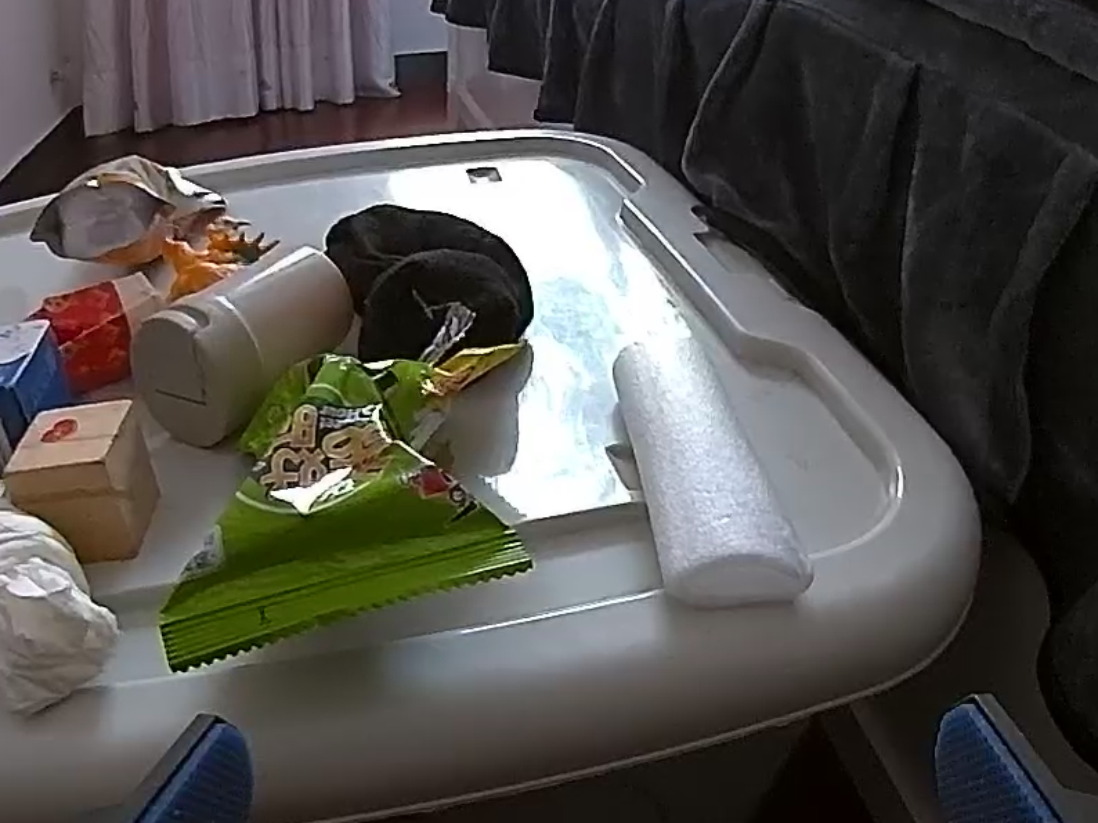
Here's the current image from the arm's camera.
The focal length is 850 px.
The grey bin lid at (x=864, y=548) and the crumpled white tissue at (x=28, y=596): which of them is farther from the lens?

the grey bin lid

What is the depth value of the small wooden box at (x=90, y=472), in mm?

approximately 203 millimeters

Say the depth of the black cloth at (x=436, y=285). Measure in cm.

approximately 28 centimeters

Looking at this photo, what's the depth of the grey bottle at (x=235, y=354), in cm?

approximately 25 centimeters

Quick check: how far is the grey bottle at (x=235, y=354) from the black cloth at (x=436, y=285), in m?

approximately 0.07 meters

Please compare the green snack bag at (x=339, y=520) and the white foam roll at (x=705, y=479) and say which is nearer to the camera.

the green snack bag

